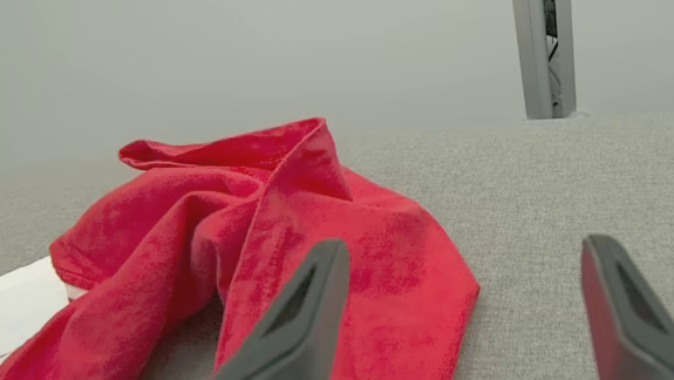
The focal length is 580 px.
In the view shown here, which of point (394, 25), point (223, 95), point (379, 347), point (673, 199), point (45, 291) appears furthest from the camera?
point (223, 95)

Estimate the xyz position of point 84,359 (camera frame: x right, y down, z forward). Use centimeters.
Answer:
(-9.2, 6.3, 23.5)

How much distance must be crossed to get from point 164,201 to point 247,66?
577 millimetres

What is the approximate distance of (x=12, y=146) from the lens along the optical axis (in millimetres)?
1050

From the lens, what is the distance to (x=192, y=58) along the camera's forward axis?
0.843 meters

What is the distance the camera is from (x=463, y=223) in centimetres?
30.8

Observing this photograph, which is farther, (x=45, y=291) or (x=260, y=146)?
(x=45, y=291)

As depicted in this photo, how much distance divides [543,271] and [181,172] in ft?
0.548

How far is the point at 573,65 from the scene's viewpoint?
0.669 metres

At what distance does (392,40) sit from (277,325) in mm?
675

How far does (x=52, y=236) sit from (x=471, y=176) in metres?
0.290

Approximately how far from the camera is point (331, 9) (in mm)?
737

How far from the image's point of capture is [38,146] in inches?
40.47

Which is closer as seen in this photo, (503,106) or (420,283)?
(420,283)

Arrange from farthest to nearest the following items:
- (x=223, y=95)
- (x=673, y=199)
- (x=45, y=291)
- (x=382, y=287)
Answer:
(x=223, y=95), (x=45, y=291), (x=673, y=199), (x=382, y=287)

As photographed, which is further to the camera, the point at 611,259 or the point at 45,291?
the point at 45,291

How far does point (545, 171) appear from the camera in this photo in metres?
0.338

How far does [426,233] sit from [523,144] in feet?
0.545

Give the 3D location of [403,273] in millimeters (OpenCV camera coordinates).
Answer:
(27, 35, 237)

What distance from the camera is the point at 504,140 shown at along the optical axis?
1.322 ft

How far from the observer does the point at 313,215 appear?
23.8 cm

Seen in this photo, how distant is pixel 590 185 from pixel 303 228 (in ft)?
0.582

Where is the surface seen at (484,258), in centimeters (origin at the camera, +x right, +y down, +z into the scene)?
(7.2, 3.4, 27.7)
